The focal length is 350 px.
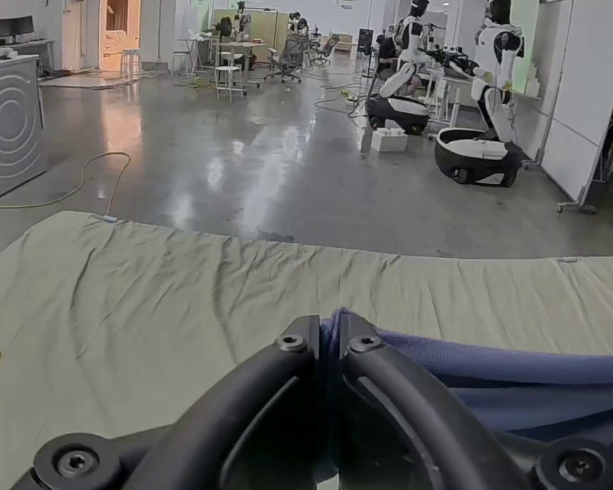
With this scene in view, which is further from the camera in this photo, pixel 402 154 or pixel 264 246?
pixel 402 154

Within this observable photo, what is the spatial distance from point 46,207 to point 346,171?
215.9cm

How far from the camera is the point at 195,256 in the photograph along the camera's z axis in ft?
2.861

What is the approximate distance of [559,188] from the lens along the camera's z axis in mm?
2668

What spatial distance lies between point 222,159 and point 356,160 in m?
1.129

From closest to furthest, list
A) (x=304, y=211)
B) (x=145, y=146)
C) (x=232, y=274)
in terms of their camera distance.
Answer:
(x=232, y=274) < (x=304, y=211) < (x=145, y=146)

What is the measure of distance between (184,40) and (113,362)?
671.0 cm

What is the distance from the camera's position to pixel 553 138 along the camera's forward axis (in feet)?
8.952

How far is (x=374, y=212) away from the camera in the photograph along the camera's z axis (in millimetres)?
2195

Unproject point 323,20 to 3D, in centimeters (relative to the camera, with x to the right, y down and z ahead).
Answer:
(29.6, -432.0, 589.5)

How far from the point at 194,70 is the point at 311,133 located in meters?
3.669

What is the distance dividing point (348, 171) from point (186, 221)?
53.91 inches

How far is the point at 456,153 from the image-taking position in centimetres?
252.9

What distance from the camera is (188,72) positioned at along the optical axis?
571.7 cm

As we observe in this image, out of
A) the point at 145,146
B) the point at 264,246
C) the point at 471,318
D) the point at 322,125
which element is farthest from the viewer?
the point at 322,125

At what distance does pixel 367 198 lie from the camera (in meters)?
2.362

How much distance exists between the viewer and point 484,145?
2489mm

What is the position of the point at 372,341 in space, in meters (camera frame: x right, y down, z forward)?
(0.017, 0.027, 0.094)

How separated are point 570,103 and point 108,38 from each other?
301.01 inches

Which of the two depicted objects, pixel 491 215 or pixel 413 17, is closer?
pixel 491 215

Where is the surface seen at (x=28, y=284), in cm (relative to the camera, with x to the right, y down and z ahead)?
(-65.4, 13.1, 68.4)

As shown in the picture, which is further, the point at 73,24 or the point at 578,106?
the point at 73,24

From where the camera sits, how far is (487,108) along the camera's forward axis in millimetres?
2419
